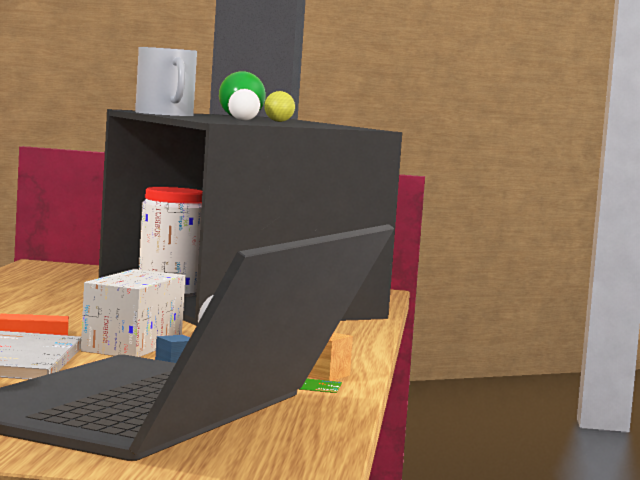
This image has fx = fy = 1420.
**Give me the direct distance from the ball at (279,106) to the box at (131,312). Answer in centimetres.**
51 cm.

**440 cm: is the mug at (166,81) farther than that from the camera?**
No.

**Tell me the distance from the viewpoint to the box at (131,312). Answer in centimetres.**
156 cm.

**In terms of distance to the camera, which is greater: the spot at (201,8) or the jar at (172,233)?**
The spot at (201,8).

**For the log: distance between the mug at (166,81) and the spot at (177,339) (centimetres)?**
54 cm.

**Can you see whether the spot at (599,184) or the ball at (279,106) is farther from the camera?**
The spot at (599,184).

